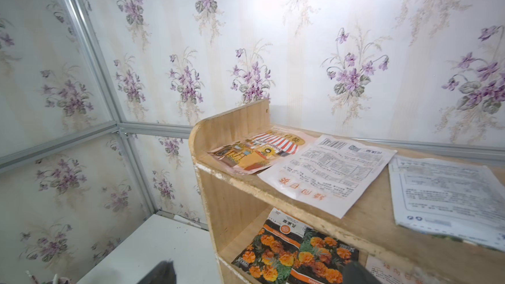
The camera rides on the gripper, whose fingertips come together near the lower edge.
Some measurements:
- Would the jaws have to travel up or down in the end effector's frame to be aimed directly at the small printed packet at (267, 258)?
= down
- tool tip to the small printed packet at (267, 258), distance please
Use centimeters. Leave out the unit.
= 32.0
